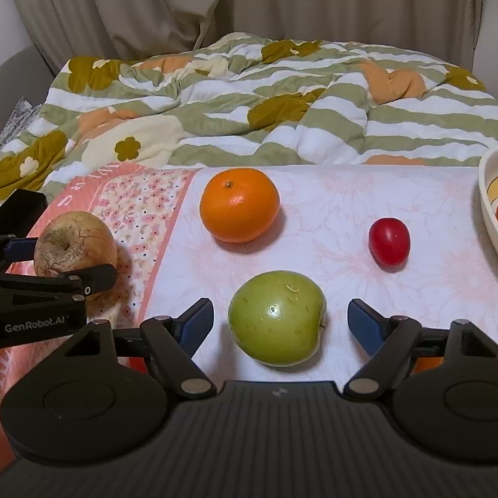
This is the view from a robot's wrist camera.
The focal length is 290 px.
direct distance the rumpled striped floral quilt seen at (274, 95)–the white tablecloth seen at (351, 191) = 56.9 cm.
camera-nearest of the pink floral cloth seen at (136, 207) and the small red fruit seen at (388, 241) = The small red fruit.
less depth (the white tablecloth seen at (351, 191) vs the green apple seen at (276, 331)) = The green apple.
